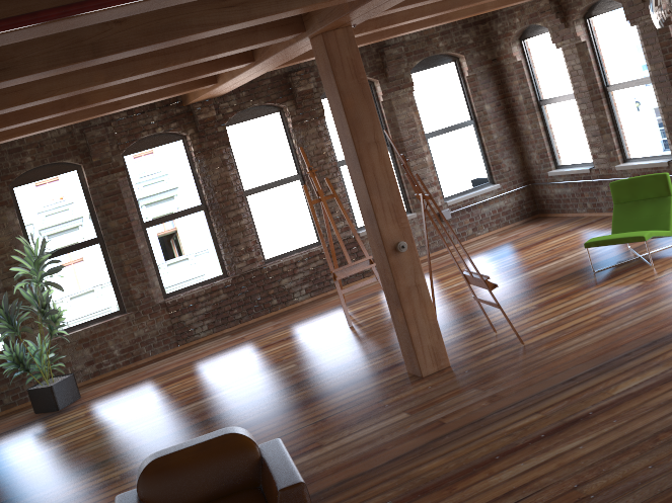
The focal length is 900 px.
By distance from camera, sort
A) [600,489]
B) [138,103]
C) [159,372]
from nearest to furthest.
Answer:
[600,489], [138,103], [159,372]

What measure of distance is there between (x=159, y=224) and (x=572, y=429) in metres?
7.28

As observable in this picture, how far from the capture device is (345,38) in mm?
7528

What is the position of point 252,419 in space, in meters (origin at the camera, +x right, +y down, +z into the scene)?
(-0.74, 1.49, 8.10)

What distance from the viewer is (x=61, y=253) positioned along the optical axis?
11.5 meters

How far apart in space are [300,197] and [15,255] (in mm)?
3942

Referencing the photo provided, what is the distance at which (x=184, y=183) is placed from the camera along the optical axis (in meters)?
12.1

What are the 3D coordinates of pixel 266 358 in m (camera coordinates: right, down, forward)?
(-0.78, 1.19, 10.13)

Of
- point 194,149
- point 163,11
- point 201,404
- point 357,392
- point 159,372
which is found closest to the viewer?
point 163,11

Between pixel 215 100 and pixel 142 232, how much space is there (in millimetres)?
2027

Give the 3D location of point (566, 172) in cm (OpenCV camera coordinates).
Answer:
(331, -115, 1306)

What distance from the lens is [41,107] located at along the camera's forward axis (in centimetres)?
800

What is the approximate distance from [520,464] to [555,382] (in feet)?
4.40

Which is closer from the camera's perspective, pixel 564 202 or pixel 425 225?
pixel 425 225

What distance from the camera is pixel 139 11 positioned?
13.8ft

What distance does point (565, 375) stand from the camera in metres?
6.98

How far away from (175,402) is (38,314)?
2.58m

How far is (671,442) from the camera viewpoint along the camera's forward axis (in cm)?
543

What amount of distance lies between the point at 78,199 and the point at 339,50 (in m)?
5.41

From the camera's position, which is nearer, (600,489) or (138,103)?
(600,489)

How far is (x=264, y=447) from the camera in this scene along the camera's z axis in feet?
18.2

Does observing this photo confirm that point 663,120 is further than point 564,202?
No

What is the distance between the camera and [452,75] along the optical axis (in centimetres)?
1362
